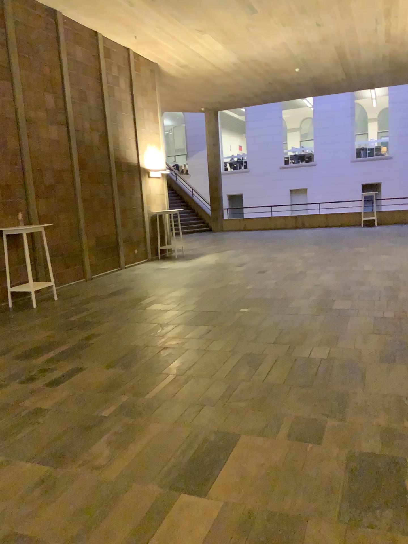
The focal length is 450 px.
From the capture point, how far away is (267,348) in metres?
4.14

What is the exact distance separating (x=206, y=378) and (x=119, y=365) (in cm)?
86

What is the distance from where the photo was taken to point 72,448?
2.65 meters

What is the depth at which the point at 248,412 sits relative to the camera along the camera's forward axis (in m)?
2.96

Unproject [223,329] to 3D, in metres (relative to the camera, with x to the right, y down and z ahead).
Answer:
(0.21, 0.67, 4.79)

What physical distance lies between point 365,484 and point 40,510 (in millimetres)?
1559

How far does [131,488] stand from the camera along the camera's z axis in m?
2.26

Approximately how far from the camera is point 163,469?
7.86 ft

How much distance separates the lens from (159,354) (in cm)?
416

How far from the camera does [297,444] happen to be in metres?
2.55

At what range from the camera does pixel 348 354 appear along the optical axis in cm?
383

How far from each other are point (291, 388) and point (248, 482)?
1124 millimetres

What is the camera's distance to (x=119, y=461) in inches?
98.3

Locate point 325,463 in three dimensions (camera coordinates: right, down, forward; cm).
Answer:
(64, 103, 236)

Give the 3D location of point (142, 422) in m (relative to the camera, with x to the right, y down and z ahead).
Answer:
(-0.39, 1.01, 2.91)

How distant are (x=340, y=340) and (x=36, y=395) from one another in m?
2.68
